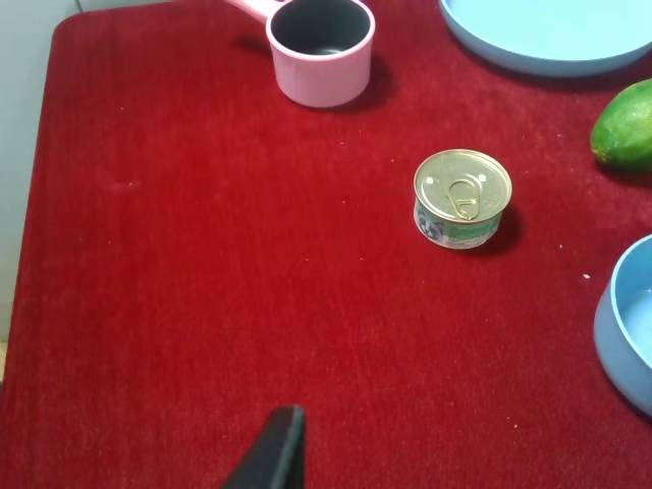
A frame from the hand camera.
Operator: Estimate how far point [562, 142] lies from point [477, 389] in the physical scene. (in mm) Roughly is fine. Digits only.
Robot: 215
Operator: Give me the range from the camera to point [477, 389]. (in mm) Roughly is fine. Digits only.
Robot: 364
Operator: In the actual world, point [620, 42] is how far from point [260, 368], in mm? Roughly is fine. Digits only.
Robot: 408
Operator: Under 380 millimeters from the camera, point [620, 42]?
Robot: No
Operator: Let me check the distance from point [96, 309] to point [216, 90]. (in mm) Roughly is fine. Digits only.
Robot: 210
